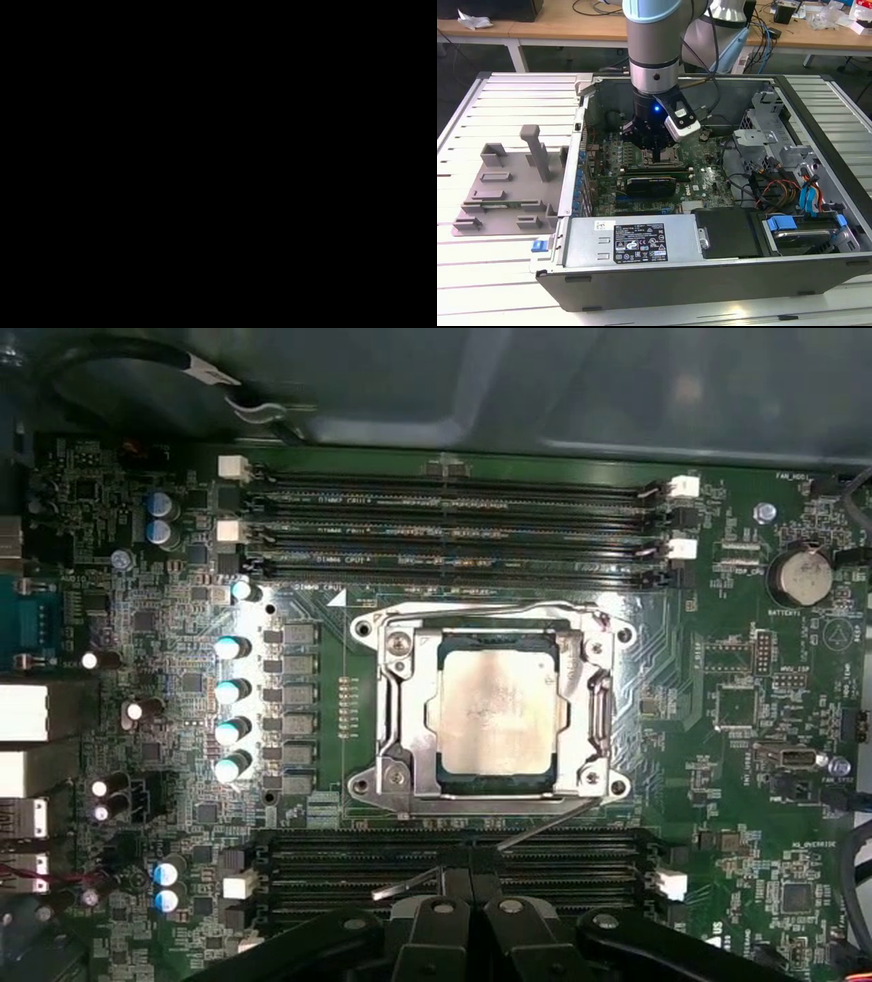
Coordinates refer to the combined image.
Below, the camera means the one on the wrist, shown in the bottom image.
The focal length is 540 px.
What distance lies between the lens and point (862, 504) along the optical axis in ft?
0.666

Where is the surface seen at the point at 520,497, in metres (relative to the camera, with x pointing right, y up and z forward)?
(0.030, 0.058, 0.191)

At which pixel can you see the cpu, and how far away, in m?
[490, 710], 0.188 m

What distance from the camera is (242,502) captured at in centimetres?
17.1

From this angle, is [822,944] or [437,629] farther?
[822,944]

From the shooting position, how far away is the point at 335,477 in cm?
18.6

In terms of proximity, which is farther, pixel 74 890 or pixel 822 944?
pixel 822 944

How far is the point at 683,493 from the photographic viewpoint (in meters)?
0.178

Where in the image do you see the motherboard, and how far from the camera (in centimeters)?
(165, 533), 17.7 centimeters

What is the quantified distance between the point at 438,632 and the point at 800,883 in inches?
6.82

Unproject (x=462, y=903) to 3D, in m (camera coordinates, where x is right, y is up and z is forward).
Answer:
(0.006, -0.051, 0.114)

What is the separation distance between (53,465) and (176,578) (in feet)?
0.182

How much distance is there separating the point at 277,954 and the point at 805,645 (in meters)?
0.210

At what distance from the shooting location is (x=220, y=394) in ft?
0.509

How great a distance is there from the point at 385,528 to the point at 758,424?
12.4 centimetres

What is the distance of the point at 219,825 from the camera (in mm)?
191

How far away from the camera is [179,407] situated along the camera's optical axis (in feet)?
0.532

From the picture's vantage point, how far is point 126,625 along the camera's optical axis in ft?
0.609
